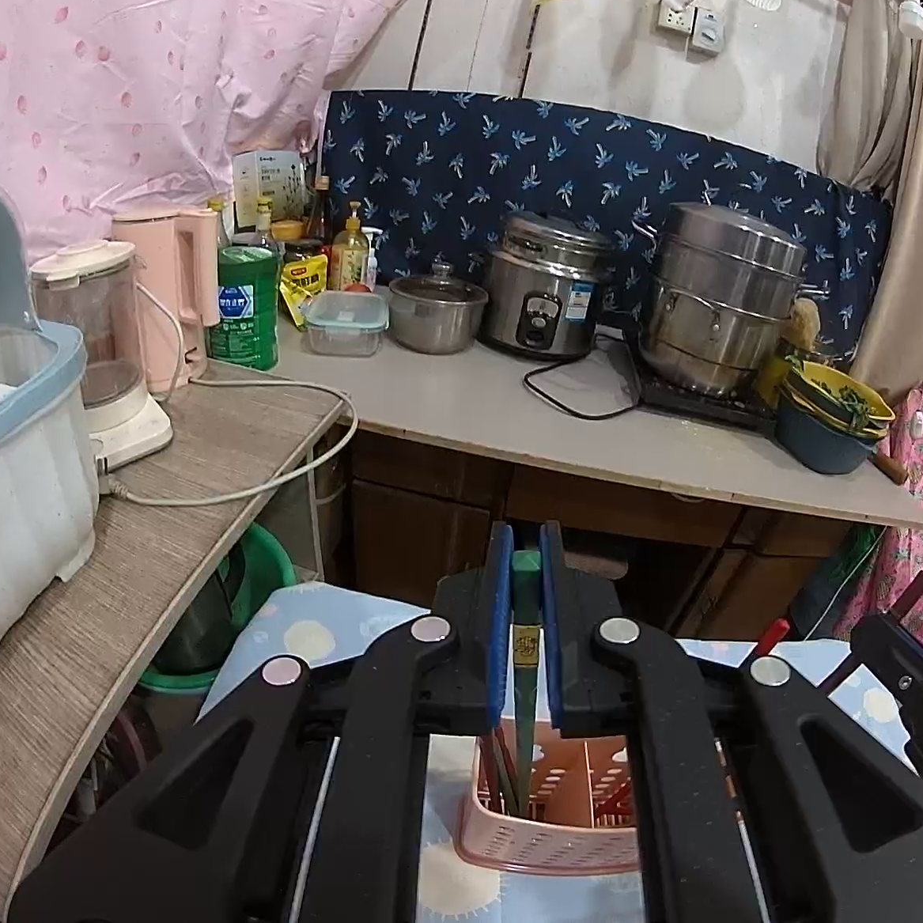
* **depth at the pink perforated utensil basket:** 231 millimetres
* **depth at the rice cooker:** 855 millimetres
* **breadth of the rice cooker:** 226 millimetres
